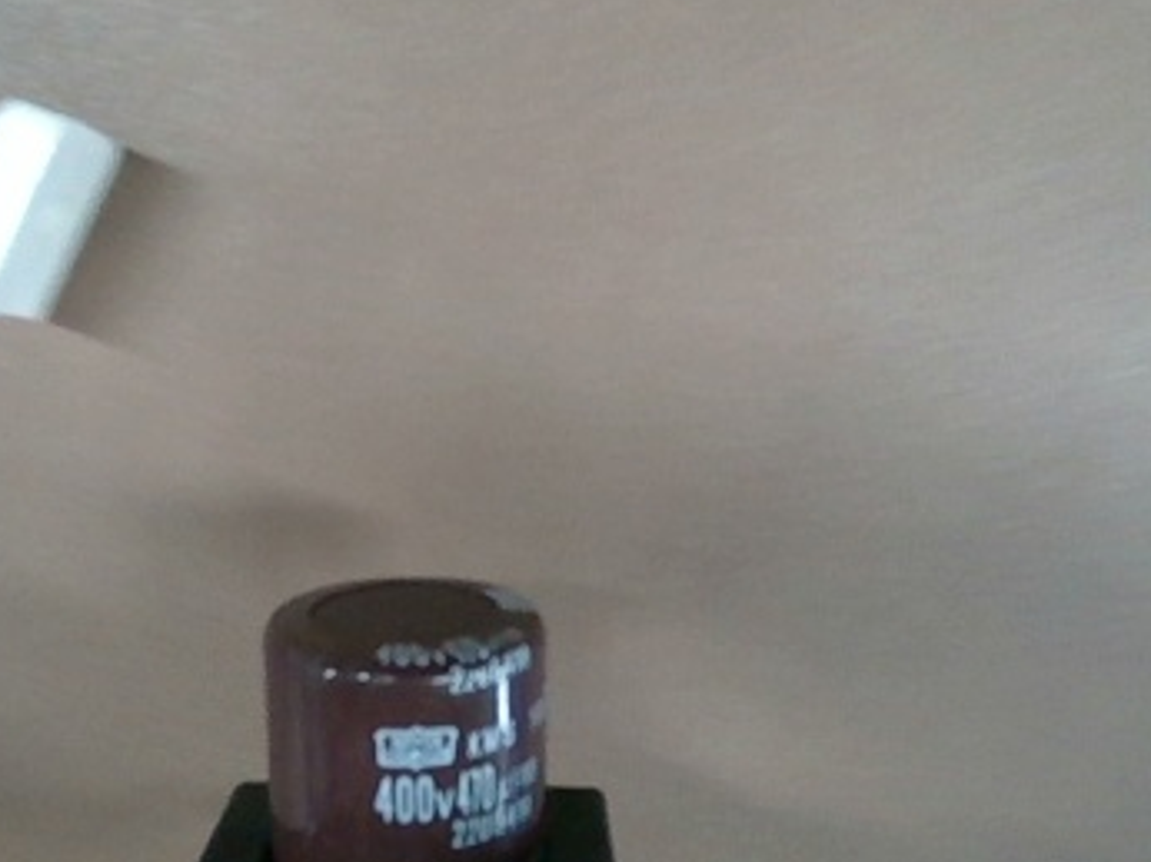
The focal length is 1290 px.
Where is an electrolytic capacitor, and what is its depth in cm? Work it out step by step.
Location: (400, 820)
Edge pixels: (274, 832), (540, 832)
Span in pixels = 540 - 274 = 266 px
Actual span: about 2.8 cm
Distance = focal length * actual span / span in pixels = 1290 * 2.8 / 266 = 13.6 cm
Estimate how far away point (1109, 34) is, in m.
0.172
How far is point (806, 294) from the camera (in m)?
0.176
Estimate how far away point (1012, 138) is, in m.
0.174
